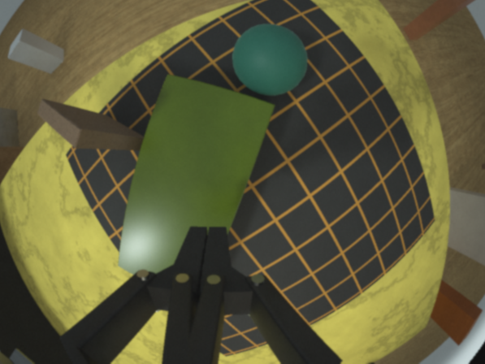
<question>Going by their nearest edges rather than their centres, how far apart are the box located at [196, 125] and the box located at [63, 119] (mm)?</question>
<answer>14 mm</answer>
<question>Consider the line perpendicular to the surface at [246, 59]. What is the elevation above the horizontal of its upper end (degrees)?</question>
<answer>41 degrees</answer>
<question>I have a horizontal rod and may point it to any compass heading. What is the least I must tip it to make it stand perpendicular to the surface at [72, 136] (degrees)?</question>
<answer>89 degrees</answer>
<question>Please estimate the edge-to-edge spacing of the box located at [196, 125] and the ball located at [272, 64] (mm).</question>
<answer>8 mm</answer>
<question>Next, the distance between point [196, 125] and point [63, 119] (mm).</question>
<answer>91 mm</answer>
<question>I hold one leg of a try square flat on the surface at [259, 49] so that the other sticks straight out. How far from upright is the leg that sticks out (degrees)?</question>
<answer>25 degrees</answer>
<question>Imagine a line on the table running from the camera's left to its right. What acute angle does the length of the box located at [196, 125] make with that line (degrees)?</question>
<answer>70 degrees</answer>
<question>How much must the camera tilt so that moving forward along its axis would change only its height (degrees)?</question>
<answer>8 degrees</answer>
